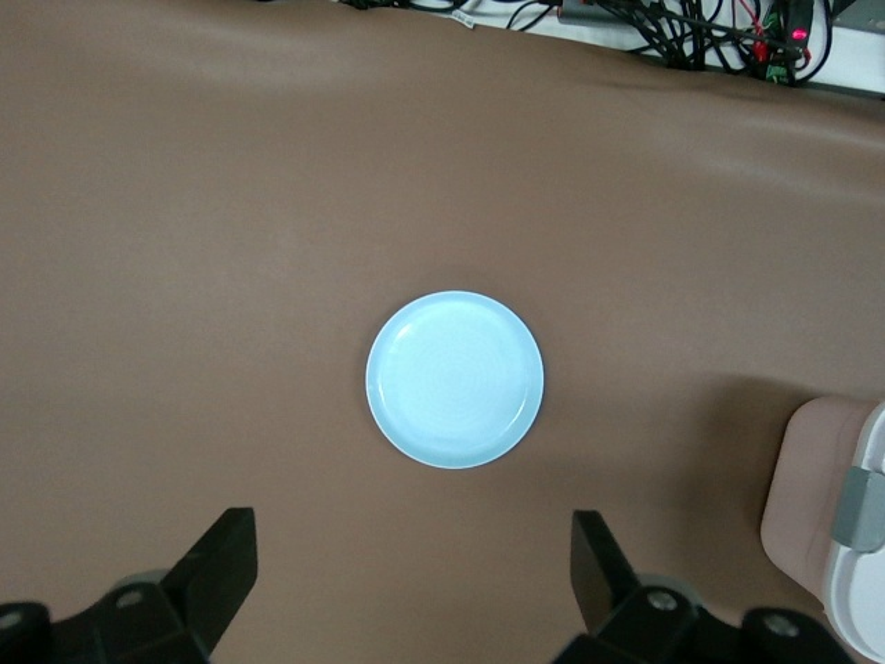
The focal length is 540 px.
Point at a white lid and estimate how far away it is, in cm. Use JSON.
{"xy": [855, 574], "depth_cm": 43.5}
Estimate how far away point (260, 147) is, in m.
0.58
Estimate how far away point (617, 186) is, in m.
0.59
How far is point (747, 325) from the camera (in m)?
0.59
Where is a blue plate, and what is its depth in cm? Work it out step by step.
Position in the image: (457, 370)
Edge pixels: (454, 292), (454, 468)
Span in the image = 468 - 292 = 176 px
Actual span ~ 18.5 cm
Distance from the camera = focal length * actual span / span in the image = 540 * 18.5 / 176 = 56.8 cm
